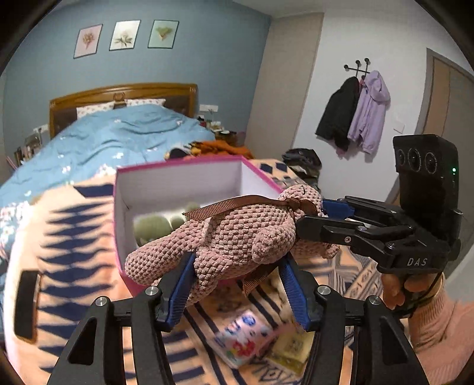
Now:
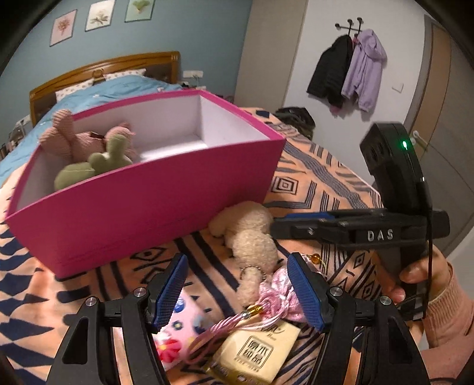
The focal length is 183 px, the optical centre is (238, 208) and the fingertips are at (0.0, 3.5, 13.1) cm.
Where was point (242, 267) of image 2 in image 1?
[282, 298]
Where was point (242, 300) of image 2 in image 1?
[284, 317]
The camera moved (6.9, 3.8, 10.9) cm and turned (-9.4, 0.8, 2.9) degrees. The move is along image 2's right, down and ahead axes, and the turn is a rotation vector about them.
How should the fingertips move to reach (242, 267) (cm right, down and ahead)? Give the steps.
Same point in image 1: (282, 298)
Lens distortion: too large to triangulate
Estimated depth ≈ 16.7 cm
Right of the camera ≈ 0.4 cm
Down from the camera ≈ 5.6 cm
Offset = (right, down, depth) - fingertips = (0.4, 5.6, 16.7) - (0.0, 3.5, 13.1) = (0.4, 2.1, 3.6) cm
Would the fingertips close on that exact spot? no
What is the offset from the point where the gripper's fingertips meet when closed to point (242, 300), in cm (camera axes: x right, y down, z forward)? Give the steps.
Same point in image 1: (284, 317)
Lens distortion: too large to triangulate
Estimated depth ≈ 14.6 cm
Right of the camera ≈ 0.4 cm
Down from the camera ≈ 8.1 cm
Offset = (right, down, depth) - fingertips = (0.4, 8.1, 14.6) - (0.0, 3.5, 13.1) = (0.4, 4.6, 1.5) cm
Would the fingertips close on that exact spot? no
